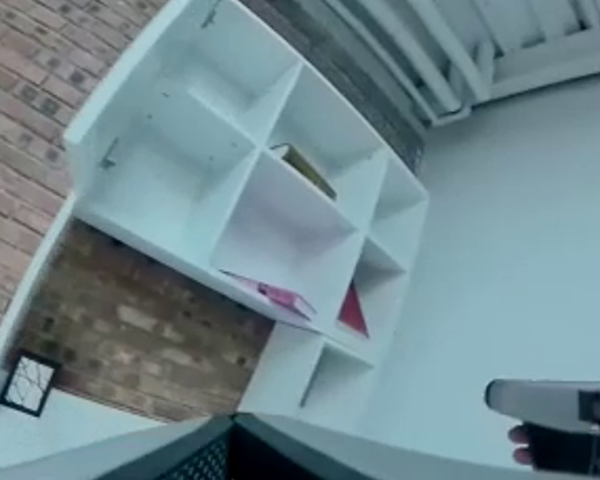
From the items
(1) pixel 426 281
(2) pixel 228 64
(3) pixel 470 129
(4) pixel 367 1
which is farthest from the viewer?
(3) pixel 470 129

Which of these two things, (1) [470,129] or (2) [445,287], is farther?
(1) [470,129]

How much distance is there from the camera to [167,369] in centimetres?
84.9

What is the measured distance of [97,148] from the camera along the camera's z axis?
1.168 feet

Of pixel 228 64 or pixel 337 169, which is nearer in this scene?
pixel 228 64

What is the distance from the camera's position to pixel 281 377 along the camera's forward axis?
865 mm

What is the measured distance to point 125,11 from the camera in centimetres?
79.2

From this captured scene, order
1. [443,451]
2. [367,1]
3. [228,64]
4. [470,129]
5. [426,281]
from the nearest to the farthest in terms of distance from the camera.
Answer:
[228,64], [443,451], [367,1], [426,281], [470,129]

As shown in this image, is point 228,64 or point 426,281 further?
point 426,281

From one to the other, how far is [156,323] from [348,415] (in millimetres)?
670

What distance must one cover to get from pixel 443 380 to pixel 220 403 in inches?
33.04

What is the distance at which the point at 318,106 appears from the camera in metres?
0.97

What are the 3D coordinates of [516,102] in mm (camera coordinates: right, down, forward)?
(1127, -701, 1477)

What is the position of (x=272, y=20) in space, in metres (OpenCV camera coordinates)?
(-0.081, -0.902, 1.170)

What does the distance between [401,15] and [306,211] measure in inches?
45.73

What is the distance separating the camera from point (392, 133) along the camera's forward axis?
1633 mm

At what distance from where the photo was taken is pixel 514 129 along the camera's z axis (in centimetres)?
143.1

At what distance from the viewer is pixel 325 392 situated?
105.5 centimetres

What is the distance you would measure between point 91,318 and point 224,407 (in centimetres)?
53.4

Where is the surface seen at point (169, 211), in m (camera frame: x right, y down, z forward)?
(-0.344, -0.079, 0.797)

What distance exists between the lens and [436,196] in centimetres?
159.9

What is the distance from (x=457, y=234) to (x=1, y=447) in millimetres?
1697

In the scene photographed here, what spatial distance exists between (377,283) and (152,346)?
0.79 meters
